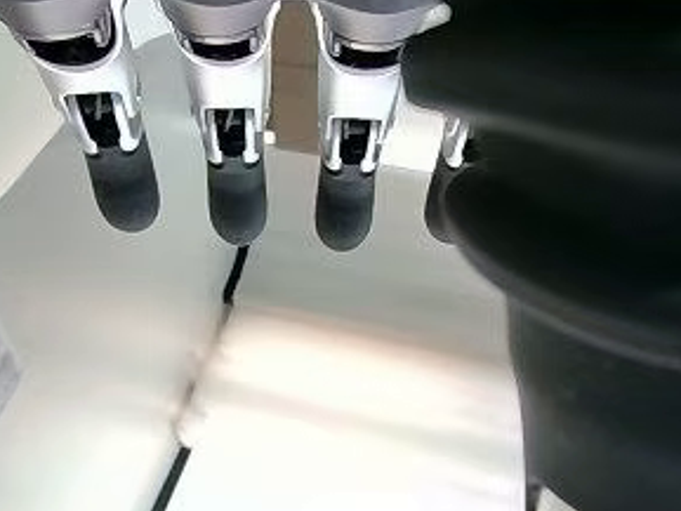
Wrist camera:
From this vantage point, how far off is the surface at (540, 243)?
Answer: roughly 6.4 cm
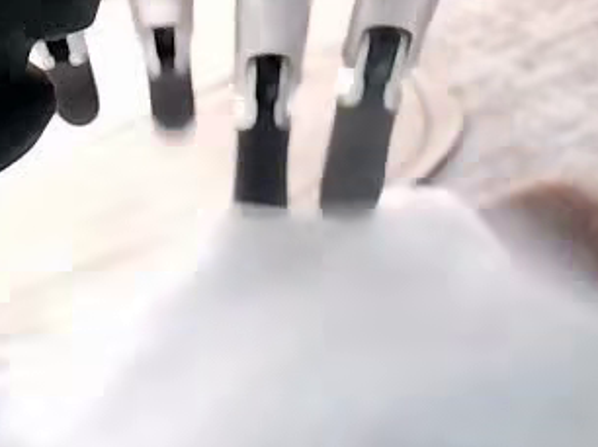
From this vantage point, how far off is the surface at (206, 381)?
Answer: roughly 20.7 cm
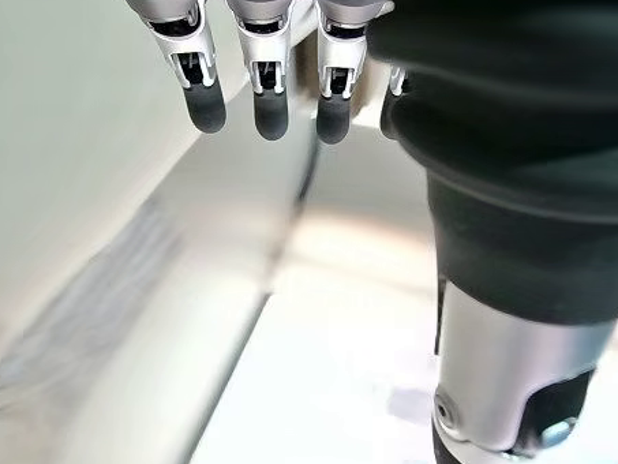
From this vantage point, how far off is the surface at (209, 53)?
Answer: roughly 14.2 cm
